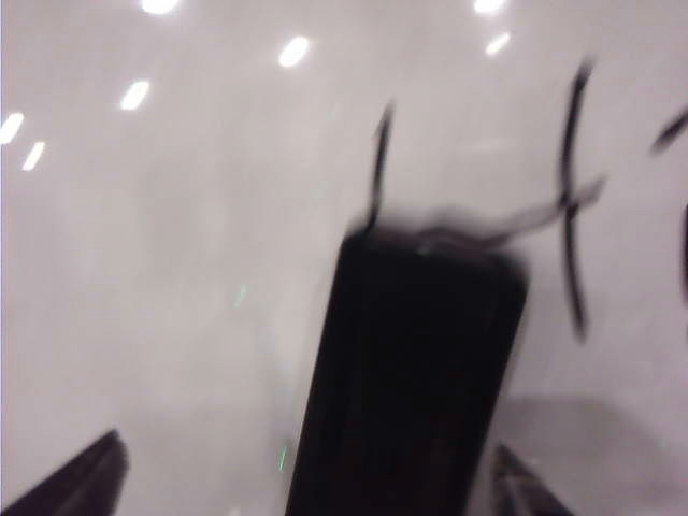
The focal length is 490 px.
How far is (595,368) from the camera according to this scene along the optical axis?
0.141 meters

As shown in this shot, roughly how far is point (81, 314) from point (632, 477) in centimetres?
20.4

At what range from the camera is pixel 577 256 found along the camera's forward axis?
13.7 cm

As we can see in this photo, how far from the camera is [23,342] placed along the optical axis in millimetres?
213

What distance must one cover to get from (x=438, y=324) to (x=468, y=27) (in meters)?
0.083

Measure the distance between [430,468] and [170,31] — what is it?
0.164m

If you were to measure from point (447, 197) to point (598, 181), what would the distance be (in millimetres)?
40

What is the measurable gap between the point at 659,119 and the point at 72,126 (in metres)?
0.191

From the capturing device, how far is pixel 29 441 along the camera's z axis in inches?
8.81

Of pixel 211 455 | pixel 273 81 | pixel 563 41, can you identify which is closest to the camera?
pixel 563 41

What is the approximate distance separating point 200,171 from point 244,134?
21mm

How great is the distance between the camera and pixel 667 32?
12.1 cm

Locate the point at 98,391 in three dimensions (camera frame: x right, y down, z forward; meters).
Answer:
(-0.105, 0.056, 0.204)

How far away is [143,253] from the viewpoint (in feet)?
0.602

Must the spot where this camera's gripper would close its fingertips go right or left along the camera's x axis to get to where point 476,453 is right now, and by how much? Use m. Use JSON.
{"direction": "right", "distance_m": 0.047}

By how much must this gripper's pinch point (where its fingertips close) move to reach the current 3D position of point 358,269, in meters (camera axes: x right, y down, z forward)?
(0.011, -0.033, 0.050)

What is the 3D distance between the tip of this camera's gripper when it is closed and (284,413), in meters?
0.085

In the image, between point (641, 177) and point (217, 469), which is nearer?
point (641, 177)

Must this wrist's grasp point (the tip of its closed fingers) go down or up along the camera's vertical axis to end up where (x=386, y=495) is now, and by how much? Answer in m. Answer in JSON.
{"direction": "down", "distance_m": 0.040}

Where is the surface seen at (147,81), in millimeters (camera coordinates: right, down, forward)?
(-69, -60, 169)

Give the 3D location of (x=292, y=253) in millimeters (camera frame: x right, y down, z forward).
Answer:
(-19, -1, 164)

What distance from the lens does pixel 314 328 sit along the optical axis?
0.167 metres

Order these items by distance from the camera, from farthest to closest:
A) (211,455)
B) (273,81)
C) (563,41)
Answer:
1. (211,455)
2. (273,81)
3. (563,41)

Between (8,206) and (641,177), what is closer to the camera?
(641,177)

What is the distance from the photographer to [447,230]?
0.146 m

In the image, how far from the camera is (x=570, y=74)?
5.09 inches

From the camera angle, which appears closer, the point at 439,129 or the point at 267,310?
the point at 439,129
